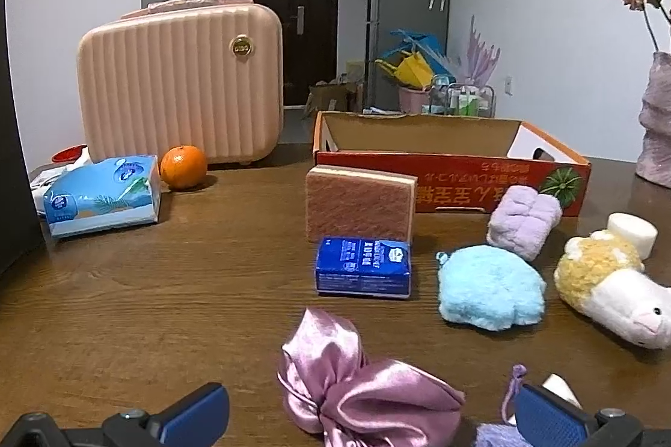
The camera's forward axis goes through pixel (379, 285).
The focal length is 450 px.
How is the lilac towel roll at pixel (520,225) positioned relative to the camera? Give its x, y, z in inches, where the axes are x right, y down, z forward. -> (5.3, -1.9, 15.8)
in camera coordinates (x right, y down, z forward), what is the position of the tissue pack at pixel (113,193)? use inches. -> (-11.1, -3.6, 16.7)
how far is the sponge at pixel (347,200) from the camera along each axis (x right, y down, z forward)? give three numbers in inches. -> (-0.9, -2.7, 15.8)
